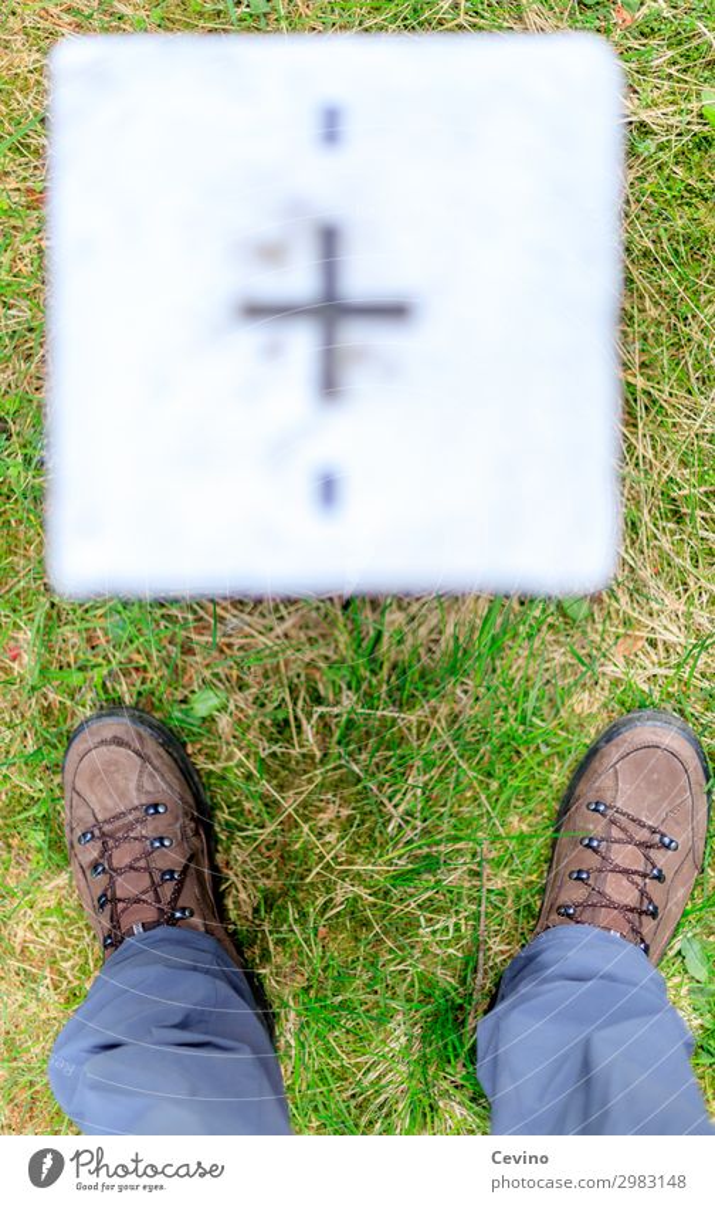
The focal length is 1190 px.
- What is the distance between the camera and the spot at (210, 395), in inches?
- 35.1 inches, roughly.
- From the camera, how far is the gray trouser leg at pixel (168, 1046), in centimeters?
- 84.0 centimeters from the camera.
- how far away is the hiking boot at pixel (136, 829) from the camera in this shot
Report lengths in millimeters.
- I'd say 963 millimeters.
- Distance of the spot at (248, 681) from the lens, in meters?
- It's 0.943 meters away.
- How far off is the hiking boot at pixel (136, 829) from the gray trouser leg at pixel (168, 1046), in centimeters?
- I get 18.4 centimeters.
